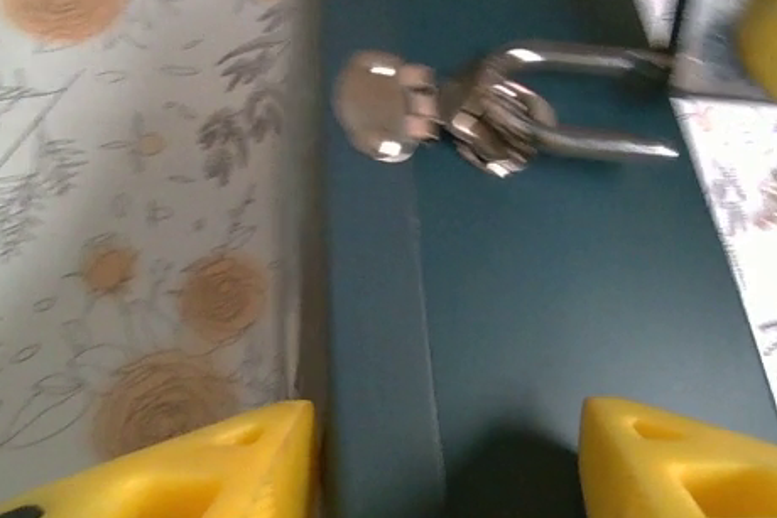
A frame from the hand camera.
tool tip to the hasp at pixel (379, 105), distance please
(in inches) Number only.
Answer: 2
